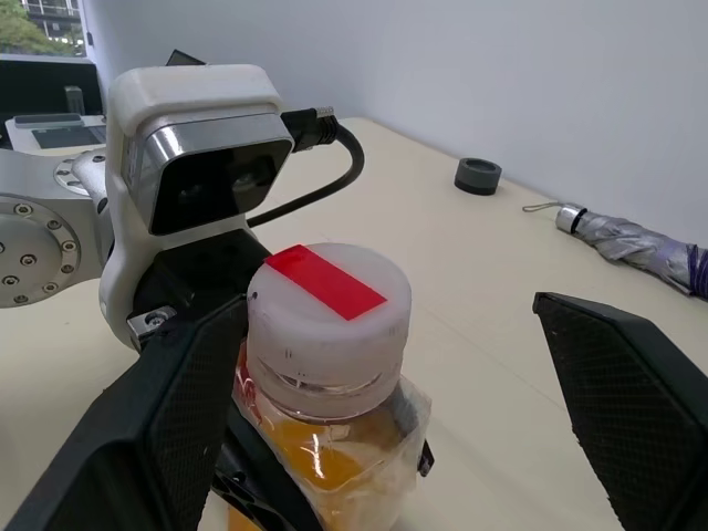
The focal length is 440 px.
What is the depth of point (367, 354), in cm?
10.0
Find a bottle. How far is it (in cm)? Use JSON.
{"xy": [323, 389], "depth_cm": 10.3}
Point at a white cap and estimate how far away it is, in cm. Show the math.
Pixel: (328, 367)
Opposite edges: (249, 329), (408, 332)
Size in pixels = √((408 - 249)² + (332 - 329)²) = 159 px
True size ≈ 3.9 cm
Depth = focal length × true size / size in pixels = 440 × 3.9 / 159 = 10.8 cm
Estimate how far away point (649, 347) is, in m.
0.070
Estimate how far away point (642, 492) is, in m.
0.067
